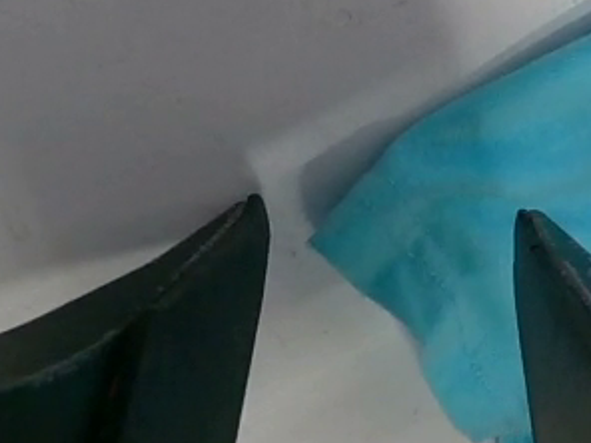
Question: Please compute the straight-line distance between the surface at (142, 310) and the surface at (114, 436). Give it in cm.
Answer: About 1.6 centimeters.

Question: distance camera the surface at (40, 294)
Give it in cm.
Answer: Maybe 15.0 centimeters.

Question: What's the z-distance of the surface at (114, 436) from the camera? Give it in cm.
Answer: That's 8.6 centimeters.

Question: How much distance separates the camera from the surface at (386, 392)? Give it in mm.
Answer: It's 219 millimeters away.

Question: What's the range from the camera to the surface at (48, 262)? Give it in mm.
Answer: The depth is 145 millimeters.

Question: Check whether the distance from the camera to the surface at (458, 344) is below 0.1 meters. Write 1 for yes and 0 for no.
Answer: 0

